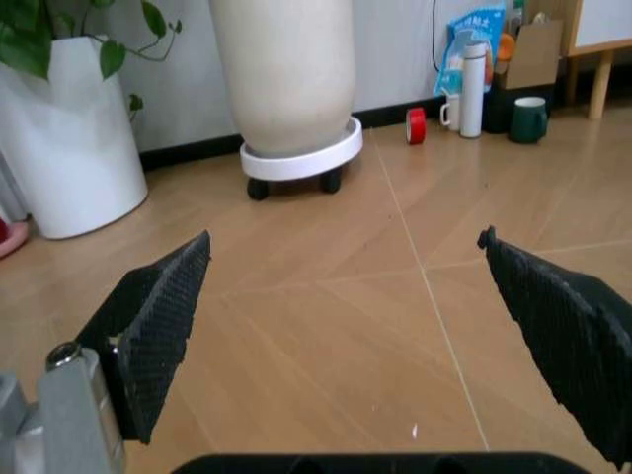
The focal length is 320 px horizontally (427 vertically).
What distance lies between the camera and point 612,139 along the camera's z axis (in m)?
0.93

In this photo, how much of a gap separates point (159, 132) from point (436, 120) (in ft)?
3.98

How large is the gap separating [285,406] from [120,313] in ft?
1.34

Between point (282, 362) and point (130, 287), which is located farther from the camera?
point (282, 362)

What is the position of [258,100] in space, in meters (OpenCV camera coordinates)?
(-0.146, -0.272, 0.831)

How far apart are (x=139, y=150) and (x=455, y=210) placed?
1353mm

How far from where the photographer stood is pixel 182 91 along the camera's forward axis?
1.37 metres

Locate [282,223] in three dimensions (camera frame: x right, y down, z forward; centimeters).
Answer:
(-8.4, -3.1, 86.4)

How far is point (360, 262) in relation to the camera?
0.68 meters

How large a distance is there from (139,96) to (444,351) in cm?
143.5

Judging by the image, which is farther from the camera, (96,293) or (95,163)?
(95,163)

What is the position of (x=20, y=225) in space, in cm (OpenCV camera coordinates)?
(-100.5, -3.4, 107.4)

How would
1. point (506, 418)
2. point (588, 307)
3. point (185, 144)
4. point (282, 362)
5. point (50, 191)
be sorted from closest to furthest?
point (588, 307) < point (506, 418) < point (282, 362) < point (50, 191) < point (185, 144)

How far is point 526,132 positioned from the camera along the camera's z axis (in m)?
0.97

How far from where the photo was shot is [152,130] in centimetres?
142.9

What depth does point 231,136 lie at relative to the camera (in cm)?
141.6

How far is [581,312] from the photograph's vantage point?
0.08 metres

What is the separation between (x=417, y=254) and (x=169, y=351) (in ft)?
2.08

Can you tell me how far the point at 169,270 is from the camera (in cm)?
9.5

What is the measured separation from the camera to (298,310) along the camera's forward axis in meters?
0.60

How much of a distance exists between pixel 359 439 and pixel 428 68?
1216 mm

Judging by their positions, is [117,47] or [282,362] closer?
[282,362]

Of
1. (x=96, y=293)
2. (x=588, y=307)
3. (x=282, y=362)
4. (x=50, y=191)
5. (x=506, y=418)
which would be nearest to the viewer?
(x=588, y=307)
